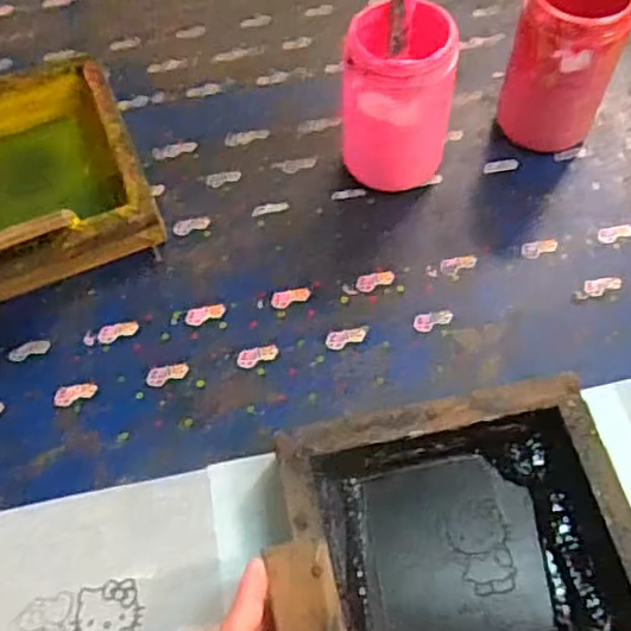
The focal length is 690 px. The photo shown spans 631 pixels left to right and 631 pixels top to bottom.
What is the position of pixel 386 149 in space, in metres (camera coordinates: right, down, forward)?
(0.064, -0.149, 0.613)

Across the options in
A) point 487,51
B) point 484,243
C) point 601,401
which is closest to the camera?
point 601,401

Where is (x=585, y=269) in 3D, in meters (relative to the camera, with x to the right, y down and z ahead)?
(0.241, -0.042, 0.614)

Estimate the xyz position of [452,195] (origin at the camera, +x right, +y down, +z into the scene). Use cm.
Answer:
(13.2, -11.6, 66.1)

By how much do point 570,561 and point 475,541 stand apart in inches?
2.56

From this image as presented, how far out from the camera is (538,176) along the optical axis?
2.208ft

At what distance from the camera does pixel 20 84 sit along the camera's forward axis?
0.721m

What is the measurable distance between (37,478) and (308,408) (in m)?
0.218

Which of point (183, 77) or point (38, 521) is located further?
point (183, 77)

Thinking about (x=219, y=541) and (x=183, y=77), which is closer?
(x=219, y=541)

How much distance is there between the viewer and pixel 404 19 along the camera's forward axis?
1.910ft

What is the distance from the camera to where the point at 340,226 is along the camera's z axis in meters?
0.649

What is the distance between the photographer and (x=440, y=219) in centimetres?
64.7

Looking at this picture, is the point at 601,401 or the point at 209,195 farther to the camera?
the point at 209,195

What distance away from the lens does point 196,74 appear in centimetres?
77.5

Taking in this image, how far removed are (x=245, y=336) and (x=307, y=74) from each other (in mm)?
337

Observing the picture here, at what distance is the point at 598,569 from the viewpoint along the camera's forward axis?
0.473 meters

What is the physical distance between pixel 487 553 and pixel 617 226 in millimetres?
330

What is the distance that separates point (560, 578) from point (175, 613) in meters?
0.268

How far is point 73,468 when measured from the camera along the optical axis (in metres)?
0.536

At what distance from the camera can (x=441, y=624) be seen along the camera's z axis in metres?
0.469

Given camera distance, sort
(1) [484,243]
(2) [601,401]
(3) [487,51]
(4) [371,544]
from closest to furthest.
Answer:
(4) [371,544]
(2) [601,401]
(1) [484,243]
(3) [487,51]

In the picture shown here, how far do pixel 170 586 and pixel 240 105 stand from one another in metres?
0.492
